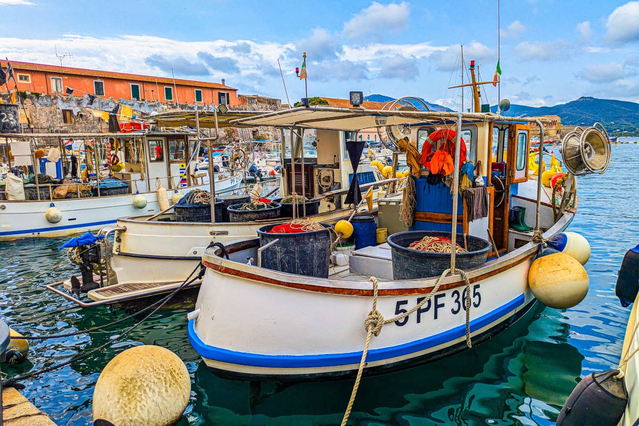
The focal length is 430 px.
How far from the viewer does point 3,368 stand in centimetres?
623

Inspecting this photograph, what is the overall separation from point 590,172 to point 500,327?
9.85 feet

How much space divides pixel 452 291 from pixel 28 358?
6.27 metres

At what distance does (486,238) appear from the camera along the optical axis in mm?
6871

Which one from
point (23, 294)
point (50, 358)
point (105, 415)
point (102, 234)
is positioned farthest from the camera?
point (23, 294)

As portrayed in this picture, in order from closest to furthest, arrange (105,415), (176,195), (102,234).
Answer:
(105,415), (102,234), (176,195)

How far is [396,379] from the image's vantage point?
5297 mm

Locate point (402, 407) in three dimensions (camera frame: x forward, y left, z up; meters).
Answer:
(4.88, -0.94, -2.19)

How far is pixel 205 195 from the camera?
938cm

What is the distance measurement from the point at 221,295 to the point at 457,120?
125 inches

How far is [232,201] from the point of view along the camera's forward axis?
9844 millimetres

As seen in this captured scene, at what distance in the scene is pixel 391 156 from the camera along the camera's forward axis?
140ft

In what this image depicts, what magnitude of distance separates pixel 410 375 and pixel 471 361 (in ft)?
3.27

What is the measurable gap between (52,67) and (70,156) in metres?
19.9

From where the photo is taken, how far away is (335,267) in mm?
7086

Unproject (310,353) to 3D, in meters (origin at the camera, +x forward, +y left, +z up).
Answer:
(4.40, 0.09, -1.43)

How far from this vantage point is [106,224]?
16219 mm

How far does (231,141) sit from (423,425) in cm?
3658

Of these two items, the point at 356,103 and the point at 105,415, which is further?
the point at 356,103

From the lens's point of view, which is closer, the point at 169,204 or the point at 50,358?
the point at 50,358

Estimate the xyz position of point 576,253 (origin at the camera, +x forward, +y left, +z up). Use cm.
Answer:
(732, -436, -69)

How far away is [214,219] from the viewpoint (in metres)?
8.05

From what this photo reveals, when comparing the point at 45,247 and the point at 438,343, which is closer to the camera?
the point at 438,343
